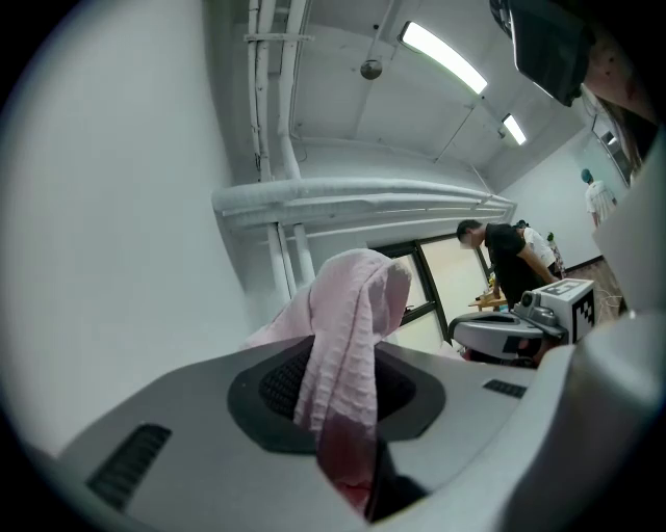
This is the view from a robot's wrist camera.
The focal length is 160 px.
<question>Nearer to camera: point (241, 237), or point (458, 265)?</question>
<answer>Pretty sure it's point (241, 237).</answer>
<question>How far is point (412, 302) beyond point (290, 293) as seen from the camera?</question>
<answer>My estimate is 0.79 meters.</answer>
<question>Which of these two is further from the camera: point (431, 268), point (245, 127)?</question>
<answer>That would be point (431, 268).</answer>
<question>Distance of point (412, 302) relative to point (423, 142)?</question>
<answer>My estimate is 2.52 meters.</answer>
